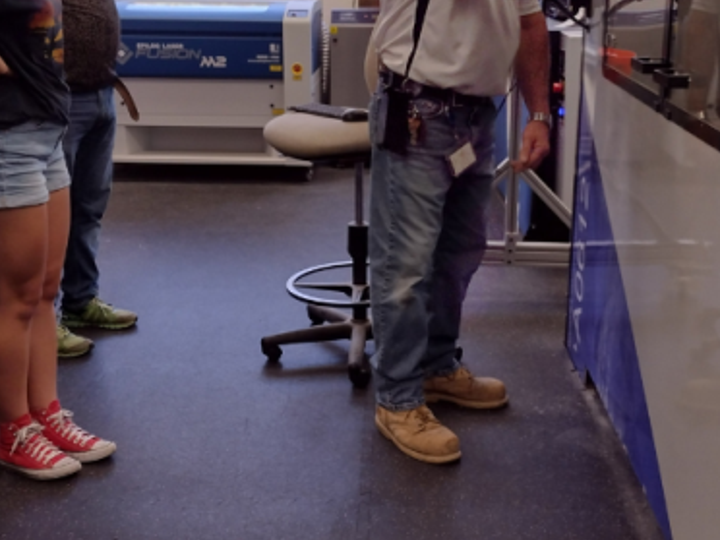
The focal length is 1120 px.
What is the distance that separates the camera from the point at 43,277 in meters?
2.40

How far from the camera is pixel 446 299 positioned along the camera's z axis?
279 cm

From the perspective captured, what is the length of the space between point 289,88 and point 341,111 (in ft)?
6.84

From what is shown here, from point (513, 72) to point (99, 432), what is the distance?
53.0 inches

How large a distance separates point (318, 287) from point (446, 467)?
1307 mm

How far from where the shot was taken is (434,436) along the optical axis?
2.59 meters

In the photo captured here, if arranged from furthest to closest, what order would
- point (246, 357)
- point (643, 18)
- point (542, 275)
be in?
point (542, 275)
point (246, 357)
point (643, 18)

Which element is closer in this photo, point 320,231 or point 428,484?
point 428,484

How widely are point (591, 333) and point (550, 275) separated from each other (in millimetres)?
1225

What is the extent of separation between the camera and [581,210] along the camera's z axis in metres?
2.92

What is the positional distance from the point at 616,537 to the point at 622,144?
0.82 m

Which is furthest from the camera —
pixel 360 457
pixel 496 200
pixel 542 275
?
pixel 496 200

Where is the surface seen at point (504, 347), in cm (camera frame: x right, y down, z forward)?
(43, 23, 332)

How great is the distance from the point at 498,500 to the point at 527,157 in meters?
0.77

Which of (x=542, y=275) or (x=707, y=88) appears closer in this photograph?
(x=707, y=88)

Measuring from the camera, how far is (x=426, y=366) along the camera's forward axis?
2.81 metres

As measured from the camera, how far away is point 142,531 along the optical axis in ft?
7.56

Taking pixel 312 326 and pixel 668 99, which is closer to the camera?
pixel 668 99

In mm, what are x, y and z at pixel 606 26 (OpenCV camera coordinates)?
(578, -571, 2596)

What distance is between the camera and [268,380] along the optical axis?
3.09 metres

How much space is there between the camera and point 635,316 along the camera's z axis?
7.45 feet

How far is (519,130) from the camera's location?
13.4ft

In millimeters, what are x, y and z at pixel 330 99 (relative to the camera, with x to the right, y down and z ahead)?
(-143, -814, 5338)
